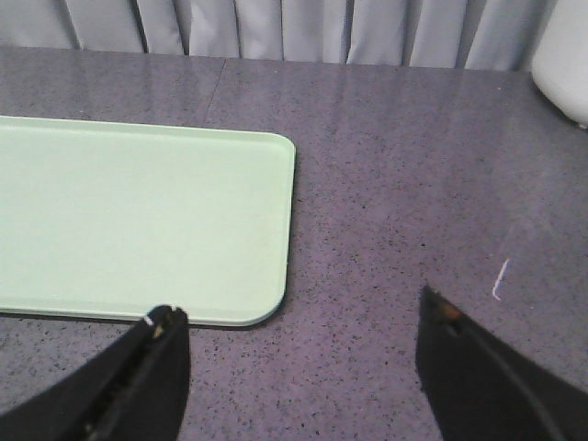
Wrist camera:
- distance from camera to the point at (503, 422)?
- 7.2 centimeters.
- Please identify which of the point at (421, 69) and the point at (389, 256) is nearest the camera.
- The point at (389, 256).
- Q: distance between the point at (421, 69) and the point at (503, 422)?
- 70.7 centimeters.
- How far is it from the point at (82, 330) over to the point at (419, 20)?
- 60.0 centimeters.
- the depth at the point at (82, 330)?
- 33.1 centimeters.
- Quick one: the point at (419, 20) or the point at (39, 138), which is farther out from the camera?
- The point at (419, 20).
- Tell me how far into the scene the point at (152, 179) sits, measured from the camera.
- 46.1 centimeters.
